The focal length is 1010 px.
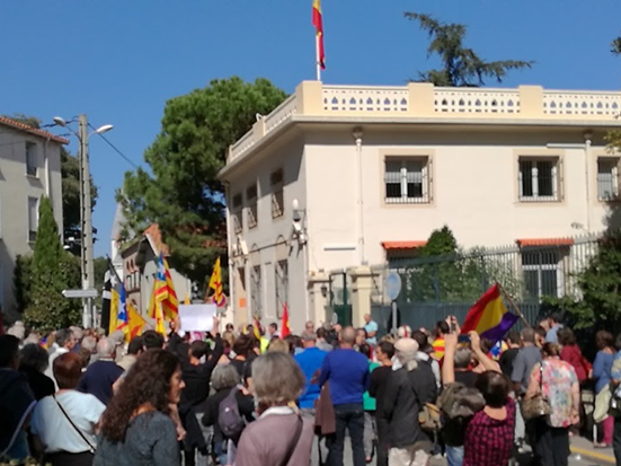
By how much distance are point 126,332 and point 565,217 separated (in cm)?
1376

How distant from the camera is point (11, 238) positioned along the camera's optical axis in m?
39.7

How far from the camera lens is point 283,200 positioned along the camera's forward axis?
98.0 ft

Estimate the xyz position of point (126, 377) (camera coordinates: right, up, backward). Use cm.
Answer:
(-96, -76, -527)

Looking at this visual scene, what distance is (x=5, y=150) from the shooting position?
3952 centimetres

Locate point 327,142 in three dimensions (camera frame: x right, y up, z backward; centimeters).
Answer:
(45, 240, -2688)

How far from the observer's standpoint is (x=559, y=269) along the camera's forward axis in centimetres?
1747

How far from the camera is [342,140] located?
2700cm

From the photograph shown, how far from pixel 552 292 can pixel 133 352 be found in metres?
8.96

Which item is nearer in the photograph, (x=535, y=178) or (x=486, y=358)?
(x=486, y=358)

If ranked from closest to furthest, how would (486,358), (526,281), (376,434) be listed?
(486,358) < (376,434) < (526,281)

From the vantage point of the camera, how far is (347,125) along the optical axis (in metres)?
26.7

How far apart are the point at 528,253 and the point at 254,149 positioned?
13.9m

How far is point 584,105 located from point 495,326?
1817 cm

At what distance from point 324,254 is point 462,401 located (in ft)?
66.3

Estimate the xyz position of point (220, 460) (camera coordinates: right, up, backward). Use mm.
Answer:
(-961, -2426, -10745)

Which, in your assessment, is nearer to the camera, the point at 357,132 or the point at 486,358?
the point at 486,358

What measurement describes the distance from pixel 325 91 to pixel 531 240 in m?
7.09

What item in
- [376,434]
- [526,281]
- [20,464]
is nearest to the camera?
[20,464]

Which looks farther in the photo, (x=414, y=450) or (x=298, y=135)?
(x=298, y=135)

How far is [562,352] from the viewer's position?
12.8 meters

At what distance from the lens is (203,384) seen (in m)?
11.0

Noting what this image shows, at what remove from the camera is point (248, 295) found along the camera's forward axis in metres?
35.7
